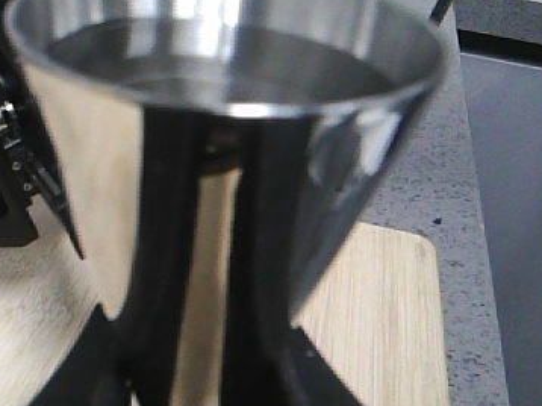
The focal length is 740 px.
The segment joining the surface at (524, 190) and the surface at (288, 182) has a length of 29.2 in.
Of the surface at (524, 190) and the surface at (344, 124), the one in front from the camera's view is the surface at (344, 124).
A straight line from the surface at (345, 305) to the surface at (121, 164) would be 8.3 in long.
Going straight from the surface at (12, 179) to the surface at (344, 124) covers 6.5 in.
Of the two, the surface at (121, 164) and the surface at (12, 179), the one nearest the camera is the surface at (121, 164).
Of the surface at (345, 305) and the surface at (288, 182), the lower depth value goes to the surface at (288, 182).
